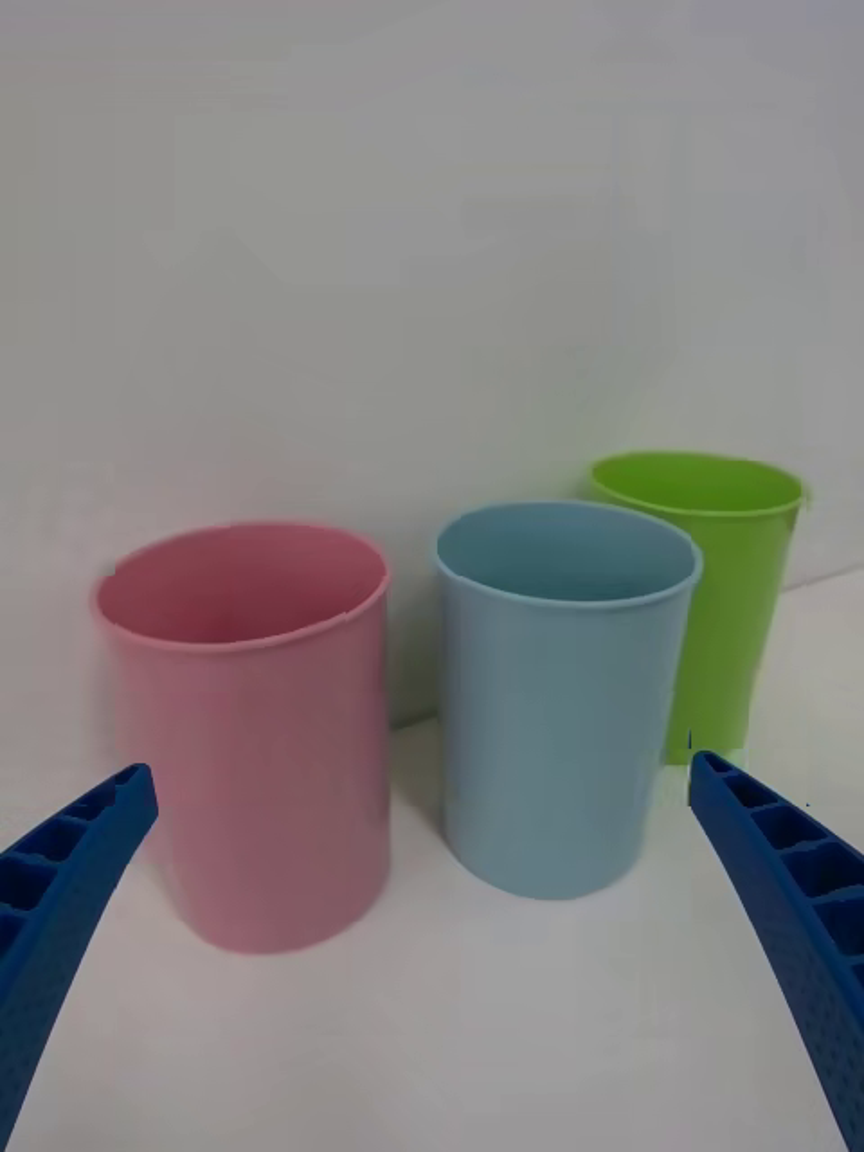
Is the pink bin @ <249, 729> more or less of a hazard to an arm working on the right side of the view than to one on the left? less
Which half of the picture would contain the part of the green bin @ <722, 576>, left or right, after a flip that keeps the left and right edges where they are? right
